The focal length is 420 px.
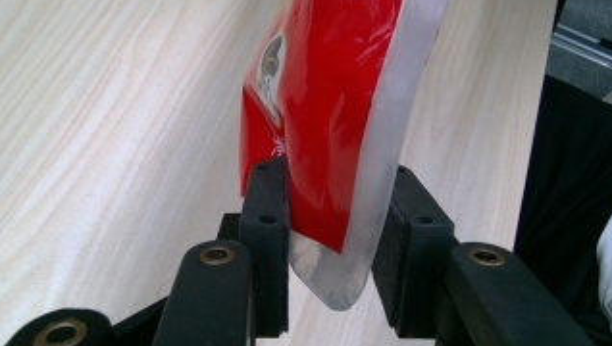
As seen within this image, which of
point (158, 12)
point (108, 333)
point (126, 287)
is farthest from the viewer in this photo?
point (158, 12)

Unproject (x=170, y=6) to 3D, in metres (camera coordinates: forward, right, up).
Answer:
(0.290, -0.093, 0.114)

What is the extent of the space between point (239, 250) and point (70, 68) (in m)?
0.239

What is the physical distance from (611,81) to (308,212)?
1.398 meters

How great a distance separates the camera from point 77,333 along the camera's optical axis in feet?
0.193

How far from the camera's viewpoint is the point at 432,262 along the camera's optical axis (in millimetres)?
83

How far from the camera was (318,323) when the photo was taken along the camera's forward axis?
0.219 metres

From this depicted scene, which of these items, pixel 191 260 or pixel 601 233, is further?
pixel 601 233

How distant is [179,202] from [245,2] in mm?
155

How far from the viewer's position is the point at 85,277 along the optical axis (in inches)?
8.31

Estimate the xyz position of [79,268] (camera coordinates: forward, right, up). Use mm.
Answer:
(213, -118, -50)

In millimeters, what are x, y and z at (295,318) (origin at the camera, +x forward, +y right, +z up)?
(218, -6, -77)

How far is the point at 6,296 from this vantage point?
20.2cm

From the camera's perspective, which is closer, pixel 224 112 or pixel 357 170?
pixel 357 170

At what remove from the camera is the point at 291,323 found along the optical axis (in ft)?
0.712

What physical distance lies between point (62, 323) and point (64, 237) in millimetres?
183

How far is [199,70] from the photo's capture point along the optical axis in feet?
0.894

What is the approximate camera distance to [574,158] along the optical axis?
1.259 feet

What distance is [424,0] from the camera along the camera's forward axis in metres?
0.072

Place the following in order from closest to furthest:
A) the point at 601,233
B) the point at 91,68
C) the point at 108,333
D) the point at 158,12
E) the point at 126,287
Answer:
the point at 108,333
the point at 126,287
the point at 91,68
the point at 158,12
the point at 601,233

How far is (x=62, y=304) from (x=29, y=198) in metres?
0.062

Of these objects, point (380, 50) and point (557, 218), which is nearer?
point (380, 50)

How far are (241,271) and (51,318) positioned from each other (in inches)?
1.17
